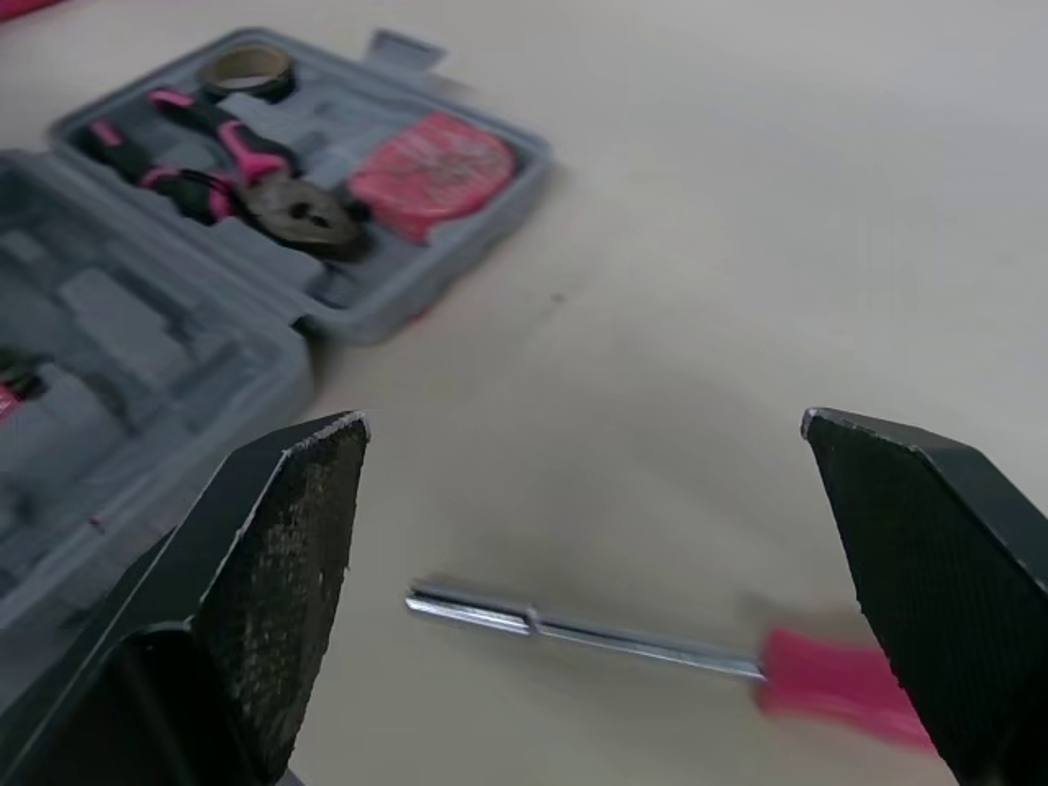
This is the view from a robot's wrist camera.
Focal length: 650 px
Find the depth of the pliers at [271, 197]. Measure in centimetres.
25.5 cm
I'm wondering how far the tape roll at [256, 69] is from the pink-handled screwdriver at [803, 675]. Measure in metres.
0.350 m
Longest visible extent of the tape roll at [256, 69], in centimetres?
4.5 cm
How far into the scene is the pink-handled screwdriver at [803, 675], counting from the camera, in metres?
0.151 m
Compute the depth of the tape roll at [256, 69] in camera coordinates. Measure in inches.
12.6 in
